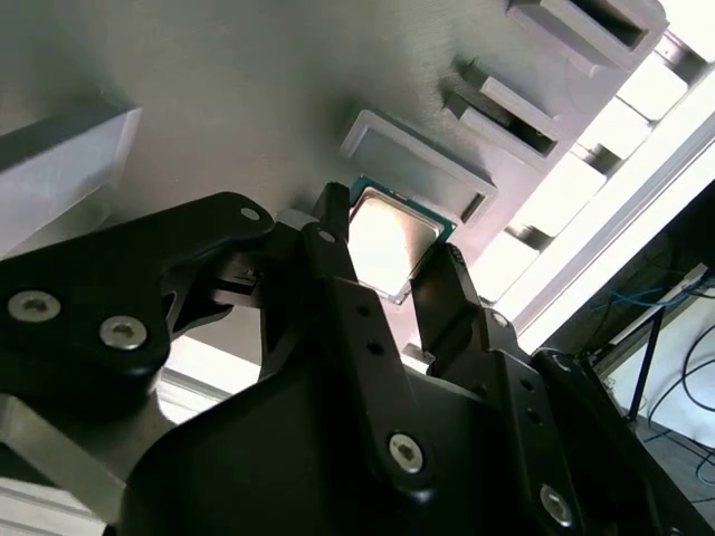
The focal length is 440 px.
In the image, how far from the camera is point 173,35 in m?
0.14

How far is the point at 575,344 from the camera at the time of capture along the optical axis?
4.311 ft

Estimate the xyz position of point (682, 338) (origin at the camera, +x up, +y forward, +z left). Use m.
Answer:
(-0.191, 1.135, -0.845)

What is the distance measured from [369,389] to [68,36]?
0.15m

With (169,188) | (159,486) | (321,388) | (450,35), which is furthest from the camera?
(169,188)

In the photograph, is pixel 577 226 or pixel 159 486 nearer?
pixel 159 486

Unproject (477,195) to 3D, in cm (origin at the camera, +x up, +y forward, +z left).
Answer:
(2.5, 16.2, -4.4)

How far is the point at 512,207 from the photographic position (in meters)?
0.17

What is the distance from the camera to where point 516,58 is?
0.15 meters

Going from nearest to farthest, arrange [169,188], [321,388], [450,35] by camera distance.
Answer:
[321,388], [450,35], [169,188]

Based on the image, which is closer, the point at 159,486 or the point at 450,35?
the point at 159,486

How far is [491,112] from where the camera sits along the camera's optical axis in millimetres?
156

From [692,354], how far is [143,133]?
1426 mm

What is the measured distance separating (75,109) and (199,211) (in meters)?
0.08

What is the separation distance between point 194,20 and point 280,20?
0.03m

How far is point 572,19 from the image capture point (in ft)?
0.39

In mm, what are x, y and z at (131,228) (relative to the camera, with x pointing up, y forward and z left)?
(7, 86, 44)

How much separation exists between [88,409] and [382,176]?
119mm

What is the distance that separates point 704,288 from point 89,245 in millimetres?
1299

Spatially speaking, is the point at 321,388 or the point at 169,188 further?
the point at 169,188

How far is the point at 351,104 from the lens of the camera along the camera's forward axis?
155 millimetres

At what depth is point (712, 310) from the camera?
108.5cm

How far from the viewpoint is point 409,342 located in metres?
0.22
